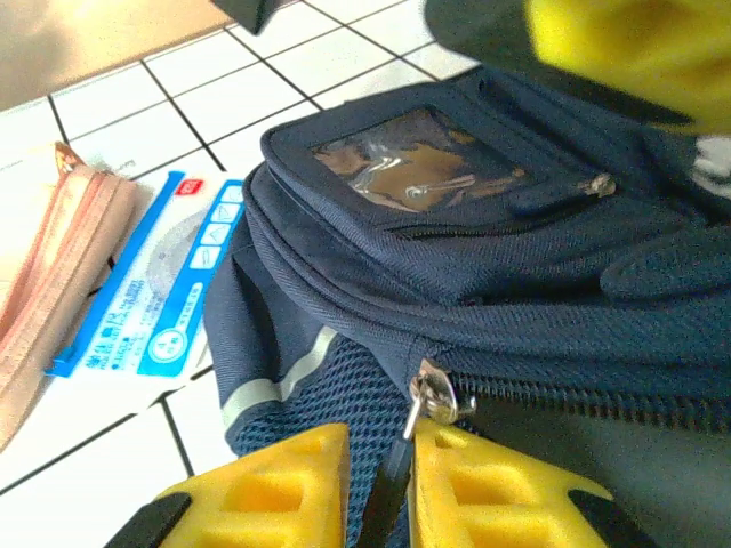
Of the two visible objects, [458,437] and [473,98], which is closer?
[458,437]

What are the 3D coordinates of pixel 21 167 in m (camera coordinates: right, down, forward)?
(-0.300, -0.097, 0.389)

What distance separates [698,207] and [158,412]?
27.7 centimetres

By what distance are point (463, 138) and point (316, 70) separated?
259mm

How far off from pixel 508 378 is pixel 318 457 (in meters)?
0.057

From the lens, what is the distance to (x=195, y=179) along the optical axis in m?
0.345

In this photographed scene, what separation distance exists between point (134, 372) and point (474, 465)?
228mm

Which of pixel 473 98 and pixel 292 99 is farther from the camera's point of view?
pixel 292 99

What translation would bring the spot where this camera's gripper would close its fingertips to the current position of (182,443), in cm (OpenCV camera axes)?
(-9.2, 4.7, 12.8)

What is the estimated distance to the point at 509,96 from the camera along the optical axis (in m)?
0.244

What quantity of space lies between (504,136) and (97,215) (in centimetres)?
26.1

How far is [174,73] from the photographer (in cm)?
46.3

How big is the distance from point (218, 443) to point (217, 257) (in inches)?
4.71

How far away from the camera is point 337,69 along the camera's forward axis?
42.6cm

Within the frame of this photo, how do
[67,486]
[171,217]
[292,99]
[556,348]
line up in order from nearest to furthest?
[556,348] < [67,486] < [171,217] < [292,99]

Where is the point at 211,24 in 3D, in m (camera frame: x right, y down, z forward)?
(-0.183, -0.303, 0.533)

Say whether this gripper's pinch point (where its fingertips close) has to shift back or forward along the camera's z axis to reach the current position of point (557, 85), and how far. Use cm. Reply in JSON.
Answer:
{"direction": "back", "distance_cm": 3.8}

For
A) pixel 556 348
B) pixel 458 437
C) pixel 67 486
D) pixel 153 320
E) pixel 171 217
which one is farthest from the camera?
pixel 171 217

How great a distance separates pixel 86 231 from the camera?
0.291m

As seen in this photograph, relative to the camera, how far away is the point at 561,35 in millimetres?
47

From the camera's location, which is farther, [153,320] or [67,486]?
[153,320]

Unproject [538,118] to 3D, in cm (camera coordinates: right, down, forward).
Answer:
(9.0, -8.3, 23.2)

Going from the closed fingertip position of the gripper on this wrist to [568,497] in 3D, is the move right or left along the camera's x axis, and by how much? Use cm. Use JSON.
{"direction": "right", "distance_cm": 2.6}

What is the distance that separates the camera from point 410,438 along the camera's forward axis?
0.266 feet

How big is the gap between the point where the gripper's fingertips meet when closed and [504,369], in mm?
40

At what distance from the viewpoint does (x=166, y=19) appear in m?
0.555

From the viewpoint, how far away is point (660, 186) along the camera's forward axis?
206 millimetres
